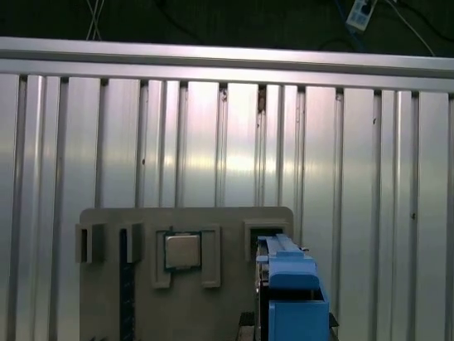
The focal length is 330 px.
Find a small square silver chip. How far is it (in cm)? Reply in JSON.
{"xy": [183, 250], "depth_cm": 31.2}
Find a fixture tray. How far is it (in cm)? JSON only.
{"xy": [108, 330], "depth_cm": 31.3}
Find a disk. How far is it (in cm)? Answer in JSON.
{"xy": [290, 305], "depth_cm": 11.3}
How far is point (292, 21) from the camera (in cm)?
118.3
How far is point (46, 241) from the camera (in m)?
0.324
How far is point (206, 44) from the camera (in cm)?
117.1
